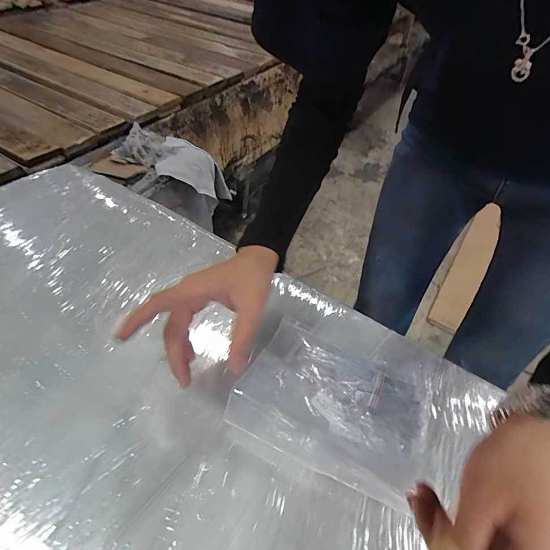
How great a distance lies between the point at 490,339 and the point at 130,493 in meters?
0.519

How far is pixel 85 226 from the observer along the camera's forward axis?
0.512m

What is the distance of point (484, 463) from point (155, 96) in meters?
1.283

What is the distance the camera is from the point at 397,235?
0.542 metres

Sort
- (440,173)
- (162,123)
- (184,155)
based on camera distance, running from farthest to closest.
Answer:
(162,123)
(184,155)
(440,173)

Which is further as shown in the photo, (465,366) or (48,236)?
(465,366)

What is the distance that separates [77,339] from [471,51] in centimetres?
56.3

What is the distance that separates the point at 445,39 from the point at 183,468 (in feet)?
1.815

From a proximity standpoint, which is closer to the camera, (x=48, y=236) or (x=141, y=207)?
(x=48, y=236)

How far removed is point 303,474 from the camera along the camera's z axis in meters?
0.320

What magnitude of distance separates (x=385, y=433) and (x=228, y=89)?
1227 millimetres

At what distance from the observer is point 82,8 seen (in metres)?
2.178

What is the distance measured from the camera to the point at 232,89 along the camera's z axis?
1257mm

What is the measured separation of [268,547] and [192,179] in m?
0.792

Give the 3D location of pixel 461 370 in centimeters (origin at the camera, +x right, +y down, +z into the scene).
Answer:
(21.4, 10.9, 41.3)

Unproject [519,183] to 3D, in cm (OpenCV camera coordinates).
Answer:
(31.0, -11.6, 45.6)

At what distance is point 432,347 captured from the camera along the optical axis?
1.253 m

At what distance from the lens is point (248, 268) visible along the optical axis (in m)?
0.323

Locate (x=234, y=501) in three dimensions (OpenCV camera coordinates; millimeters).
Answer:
(-34, 191, 304)

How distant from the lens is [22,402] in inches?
13.44

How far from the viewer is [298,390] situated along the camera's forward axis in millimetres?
363

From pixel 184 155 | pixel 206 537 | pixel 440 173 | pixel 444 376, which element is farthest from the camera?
pixel 184 155

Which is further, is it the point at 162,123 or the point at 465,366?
the point at 162,123
